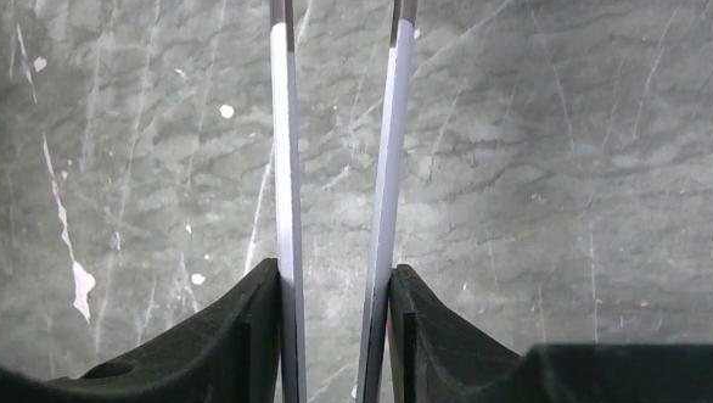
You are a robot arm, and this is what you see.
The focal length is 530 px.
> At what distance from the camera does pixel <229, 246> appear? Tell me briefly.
The camera is 27.8 centimetres from pixel <229, 246>.
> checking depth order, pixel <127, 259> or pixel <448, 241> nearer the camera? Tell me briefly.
pixel <448, 241>
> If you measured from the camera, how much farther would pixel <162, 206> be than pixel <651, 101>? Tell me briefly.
Around 7.8 centimetres deeper.
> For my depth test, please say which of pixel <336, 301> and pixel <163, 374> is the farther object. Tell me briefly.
Pixel <336, 301>, it's more distant.
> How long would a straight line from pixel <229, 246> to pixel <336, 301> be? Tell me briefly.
My estimate is 6.4 centimetres.
